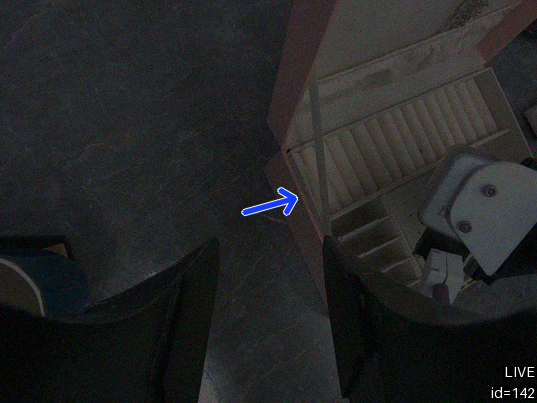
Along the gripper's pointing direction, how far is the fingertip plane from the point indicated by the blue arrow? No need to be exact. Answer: Estimated 10 centimeters.
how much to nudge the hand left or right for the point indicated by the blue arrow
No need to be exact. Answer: Something like 2 centimeters to the right.
